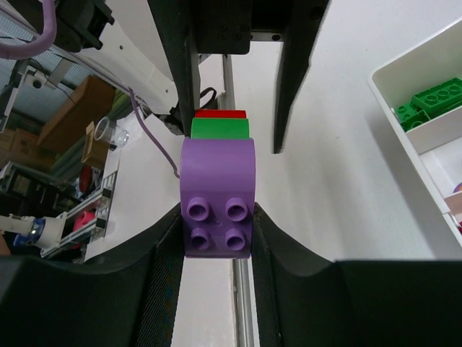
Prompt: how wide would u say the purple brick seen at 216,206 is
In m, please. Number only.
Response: 0.031

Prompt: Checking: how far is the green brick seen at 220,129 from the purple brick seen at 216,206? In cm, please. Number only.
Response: 4.9

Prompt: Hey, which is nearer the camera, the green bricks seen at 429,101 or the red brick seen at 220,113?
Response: red brick

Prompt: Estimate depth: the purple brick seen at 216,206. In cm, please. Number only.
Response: 12.1

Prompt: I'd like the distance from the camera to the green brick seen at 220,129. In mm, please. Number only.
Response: 152

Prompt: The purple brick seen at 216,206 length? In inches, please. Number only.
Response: 2.1

